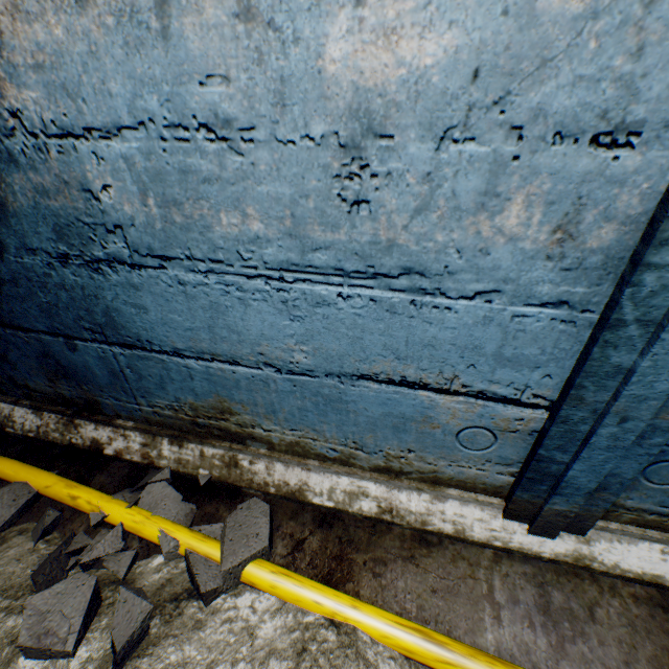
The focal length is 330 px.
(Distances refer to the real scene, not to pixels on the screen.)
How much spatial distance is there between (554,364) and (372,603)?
93 centimetres

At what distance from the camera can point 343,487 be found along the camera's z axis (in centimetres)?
129

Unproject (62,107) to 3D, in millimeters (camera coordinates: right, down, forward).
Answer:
(-620, -518, 762)

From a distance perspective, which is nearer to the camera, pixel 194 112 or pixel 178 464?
pixel 194 112

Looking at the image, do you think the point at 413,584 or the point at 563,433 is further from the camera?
the point at 413,584

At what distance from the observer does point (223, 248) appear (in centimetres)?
87

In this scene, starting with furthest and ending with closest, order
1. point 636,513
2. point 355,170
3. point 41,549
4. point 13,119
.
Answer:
point 41,549 → point 636,513 → point 13,119 → point 355,170

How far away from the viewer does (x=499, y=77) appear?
1.84ft

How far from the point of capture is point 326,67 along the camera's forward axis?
606 millimetres

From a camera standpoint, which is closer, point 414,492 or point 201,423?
point 414,492

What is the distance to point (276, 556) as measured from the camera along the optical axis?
1187 millimetres

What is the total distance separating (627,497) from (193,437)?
1540 millimetres

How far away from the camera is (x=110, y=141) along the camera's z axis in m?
0.78

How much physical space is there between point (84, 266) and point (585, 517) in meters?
1.76

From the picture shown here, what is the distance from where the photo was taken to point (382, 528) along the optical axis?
1.26 metres

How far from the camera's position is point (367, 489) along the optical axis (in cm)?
127

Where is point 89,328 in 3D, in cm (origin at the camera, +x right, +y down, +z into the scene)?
(-87, -2, 118)

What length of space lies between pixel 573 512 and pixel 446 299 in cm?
83

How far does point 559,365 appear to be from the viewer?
2.73 ft

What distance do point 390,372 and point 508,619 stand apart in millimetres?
862

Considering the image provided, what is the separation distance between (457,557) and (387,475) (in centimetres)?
36

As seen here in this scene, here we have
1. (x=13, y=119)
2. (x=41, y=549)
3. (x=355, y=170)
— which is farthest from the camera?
(x=41, y=549)

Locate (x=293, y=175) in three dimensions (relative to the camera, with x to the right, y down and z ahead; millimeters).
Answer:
(-90, -346, 726)
